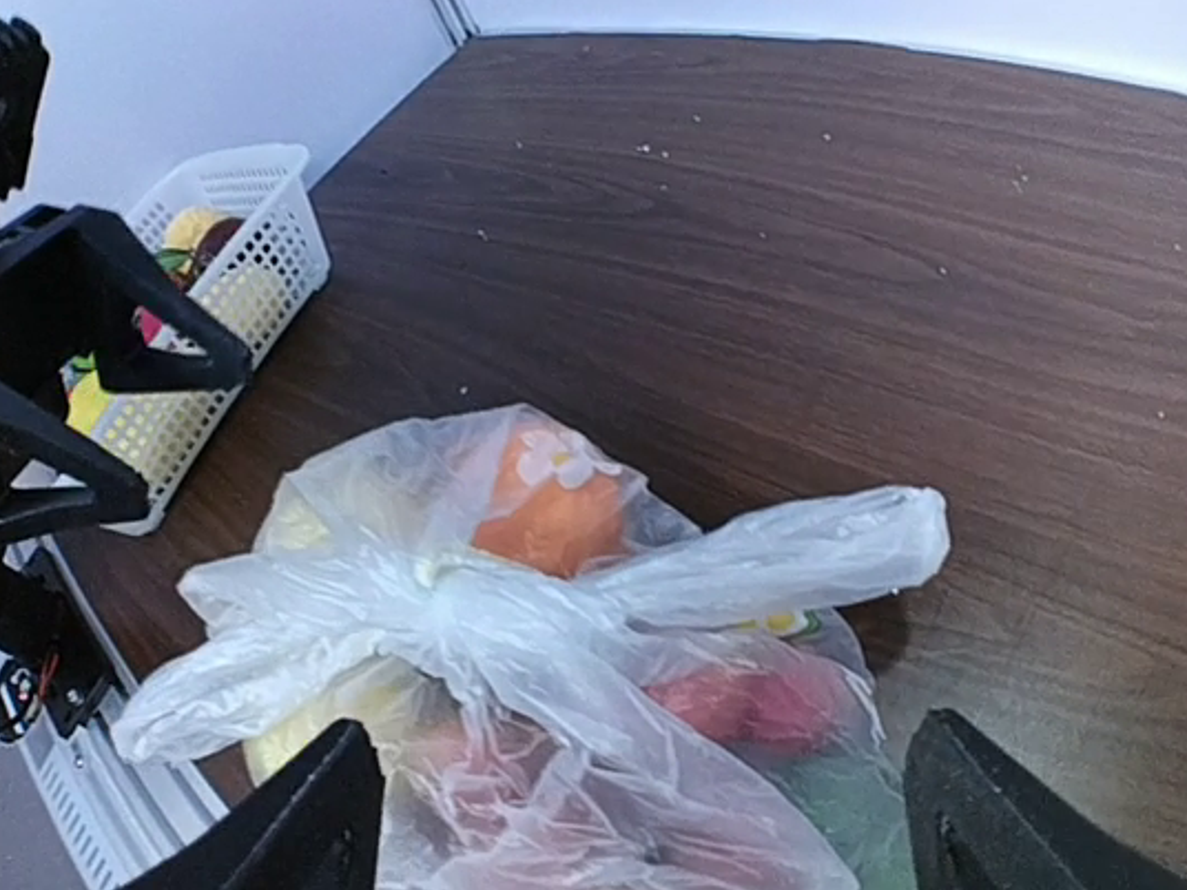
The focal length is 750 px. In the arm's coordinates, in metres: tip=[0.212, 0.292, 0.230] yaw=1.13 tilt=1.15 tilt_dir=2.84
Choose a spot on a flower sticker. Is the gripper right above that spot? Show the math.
Flower sticker: pixel (561, 457)
Going straight down, the gripper lands at: (760, 822)
Gap right in the picture ~ -0.066 m
Gap up in the picture ~ 0.138 m
Picture right, in the arm's axes = (cos(yaw), sin(yaw)) = (cos(1.13), sin(1.13)) = (0.427, 0.904)
Picture up, in the arm's axes = (-sin(yaw), cos(yaw)) = (-0.904, 0.427)
Move = gap right * picture right + gap up * picture up = -0.066 * (0.427, 0.904) + 0.138 * (-0.904, 0.427) = (-0.153, -0.001) m
New position = tip + move = (0.212, 0.292) + (-0.153, -0.001) = (0.059, 0.291) m
Length of the move = sqrt((-0.153)**2 + (-0.001)**2) = 0.153 m
Lined up (within 0.02 m)? 0.153 >= 0.02, so no
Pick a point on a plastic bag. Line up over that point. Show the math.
Plastic bag: pixel (574, 722)
Going straight down, the gripper lands at: (760, 822)
Gap right in the picture ~ -0.043 m
Gap up in the picture ~ 0.028 m
Picture right, in the arm's axes = (cos(yaw), sin(yaw)) = (cos(1.13), sin(1.13)) = (0.427, 0.904)
Picture up, in the arm's axes = (-sin(yaw), cos(yaw)) = (-0.904, 0.427)
Move = gap right * picture right + gap up * picture up = -0.043 * (0.427, 0.904) + 0.028 * (-0.904, 0.427) = (-0.044, -0.027) m
New position = tip + move = (0.212, 0.292) + (-0.044, -0.027) = (0.168, 0.265) m
Length of the move = sqrt((-0.044)**2 + (-0.027)**2) = 0.052 m
Lined up already (within 0.02 m)? 0.052 >= 0.02, so no
